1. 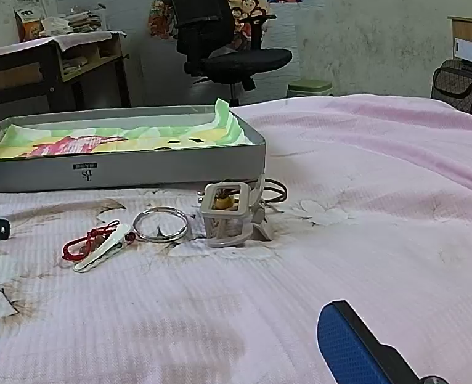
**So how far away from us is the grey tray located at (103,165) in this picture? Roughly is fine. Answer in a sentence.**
The grey tray located at (103,165) sits 0.3 m from the camera.

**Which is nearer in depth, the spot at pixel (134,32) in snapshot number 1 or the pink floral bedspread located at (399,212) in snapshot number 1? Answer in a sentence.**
Checking the spot at pixel (134,32) in snapshot number 1 against the pink floral bedspread located at (399,212) in snapshot number 1, the one with less depth is the pink floral bedspread located at (399,212) in snapshot number 1.

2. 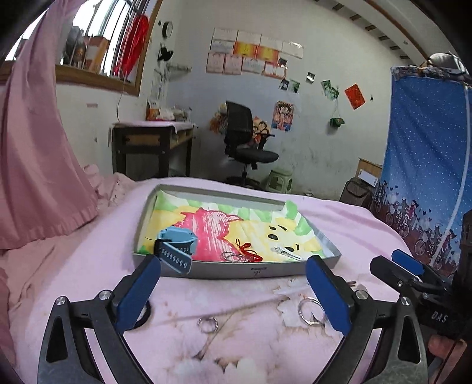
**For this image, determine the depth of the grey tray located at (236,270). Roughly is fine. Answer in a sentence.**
The camera is separated from the grey tray located at (236,270) by 0.2 m.

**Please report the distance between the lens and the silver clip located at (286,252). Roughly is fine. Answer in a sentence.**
From the lens, the silver clip located at (286,252) is about 0.3 m away.

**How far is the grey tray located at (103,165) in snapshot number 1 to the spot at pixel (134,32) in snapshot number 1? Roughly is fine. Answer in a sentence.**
Going straight from the grey tray located at (103,165) in snapshot number 1 to the spot at pixel (134,32) in snapshot number 1 covers 2.0 m.

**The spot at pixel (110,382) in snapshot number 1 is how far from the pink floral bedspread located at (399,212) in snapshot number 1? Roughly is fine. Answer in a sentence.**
The estimated distance from the spot at pixel (110,382) in snapshot number 1 to the pink floral bedspread located at (399,212) in snapshot number 1 is 0.3 m.

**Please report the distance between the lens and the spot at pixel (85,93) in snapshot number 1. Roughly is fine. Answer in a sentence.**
The depth of the spot at pixel (85,93) in snapshot number 1 is 2.1 m.

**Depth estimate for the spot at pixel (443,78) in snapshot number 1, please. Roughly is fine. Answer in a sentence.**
The estimated depth of the spot at pixel (443,78) in snapshot number 1 from the camera is 1.4 m.

